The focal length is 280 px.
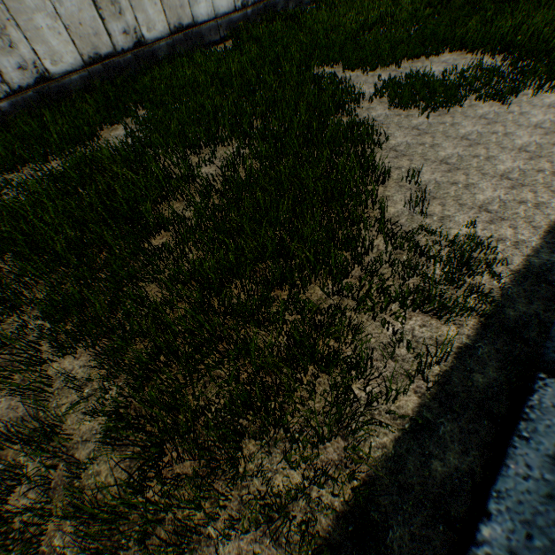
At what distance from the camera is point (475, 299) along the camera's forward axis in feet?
11.5

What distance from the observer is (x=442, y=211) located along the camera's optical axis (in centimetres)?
452

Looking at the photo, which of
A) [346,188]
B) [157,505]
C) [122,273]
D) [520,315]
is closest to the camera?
[157,505]

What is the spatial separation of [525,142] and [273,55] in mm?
7832

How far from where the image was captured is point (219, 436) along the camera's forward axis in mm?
2857

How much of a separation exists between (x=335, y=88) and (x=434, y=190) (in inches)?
190

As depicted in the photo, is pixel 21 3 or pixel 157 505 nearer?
pixel 157 505

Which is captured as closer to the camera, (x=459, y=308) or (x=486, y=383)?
(x=486, y=383)

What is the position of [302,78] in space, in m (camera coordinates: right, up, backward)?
(0.69, 5.58, -7.96)

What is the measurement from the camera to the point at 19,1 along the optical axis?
8.16m

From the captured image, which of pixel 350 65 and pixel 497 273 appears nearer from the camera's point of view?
pixel 497 273

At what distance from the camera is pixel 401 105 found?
6.78 meters

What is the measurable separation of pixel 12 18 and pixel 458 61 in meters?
13.0

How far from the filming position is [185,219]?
513 centimetres

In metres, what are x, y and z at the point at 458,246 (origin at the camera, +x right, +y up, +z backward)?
(2.58, 0.44, -4.05)

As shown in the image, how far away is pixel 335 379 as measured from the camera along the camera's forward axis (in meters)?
2.66

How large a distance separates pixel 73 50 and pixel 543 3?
15.3 meters

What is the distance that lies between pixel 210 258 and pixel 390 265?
2536 millimetres

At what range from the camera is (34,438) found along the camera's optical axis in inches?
112

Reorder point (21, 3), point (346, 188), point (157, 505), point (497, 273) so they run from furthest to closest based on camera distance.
point (21, 3) → point (346, 188) → point (497, 273) → point (157, 505)

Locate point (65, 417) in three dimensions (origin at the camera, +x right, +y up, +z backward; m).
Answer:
(-2.38, -1.57, -3.18)

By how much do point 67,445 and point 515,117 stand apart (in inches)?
371

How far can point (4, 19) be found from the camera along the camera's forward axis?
8.11m
